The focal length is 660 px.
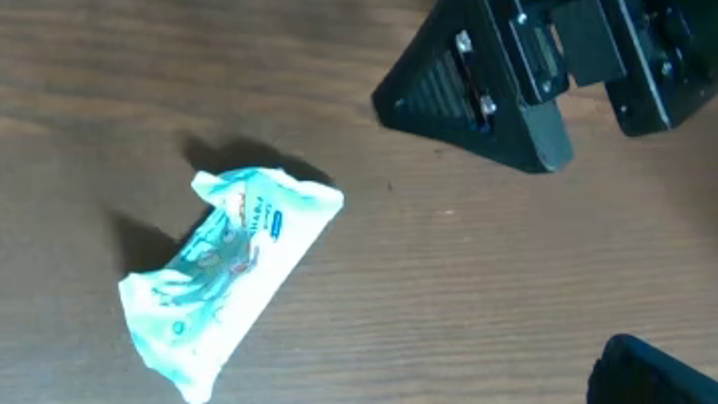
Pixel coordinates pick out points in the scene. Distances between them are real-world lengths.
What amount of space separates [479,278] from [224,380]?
0.502ft

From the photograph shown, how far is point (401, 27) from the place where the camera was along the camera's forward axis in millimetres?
398

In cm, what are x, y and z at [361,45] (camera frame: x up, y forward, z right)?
(9.4, 38.6, 0.0)

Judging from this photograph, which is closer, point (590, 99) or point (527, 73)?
point (527, 73)

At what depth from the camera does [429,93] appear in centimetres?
23.2

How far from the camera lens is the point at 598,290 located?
0.409 m

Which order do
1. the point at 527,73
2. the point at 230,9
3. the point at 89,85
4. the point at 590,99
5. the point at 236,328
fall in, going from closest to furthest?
the point at 527,73, the point at 236,328, the point at 89,85, the point at 230,9, the point at 590,99

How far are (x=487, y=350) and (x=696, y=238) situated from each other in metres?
0.164

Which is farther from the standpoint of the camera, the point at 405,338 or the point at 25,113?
the point at 405,338

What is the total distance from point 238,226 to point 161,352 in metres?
0.066

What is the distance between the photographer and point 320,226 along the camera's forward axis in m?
0.332

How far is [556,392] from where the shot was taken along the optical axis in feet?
1.274

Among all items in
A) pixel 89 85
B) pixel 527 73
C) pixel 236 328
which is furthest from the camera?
pixel 89 85

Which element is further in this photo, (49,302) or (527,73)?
(49,302)

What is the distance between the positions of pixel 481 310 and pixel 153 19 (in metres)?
0.245

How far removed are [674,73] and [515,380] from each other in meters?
0.224

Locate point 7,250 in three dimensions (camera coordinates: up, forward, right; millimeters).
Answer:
(-24, 303, -172)

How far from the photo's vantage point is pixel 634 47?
191 mm

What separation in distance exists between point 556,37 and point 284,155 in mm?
186

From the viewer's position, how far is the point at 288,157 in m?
0.359

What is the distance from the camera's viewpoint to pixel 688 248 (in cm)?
43.6

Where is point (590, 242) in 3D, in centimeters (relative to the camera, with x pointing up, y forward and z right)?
(-2.3, 41.4, 13.6)

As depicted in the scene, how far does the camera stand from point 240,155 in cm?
35.0
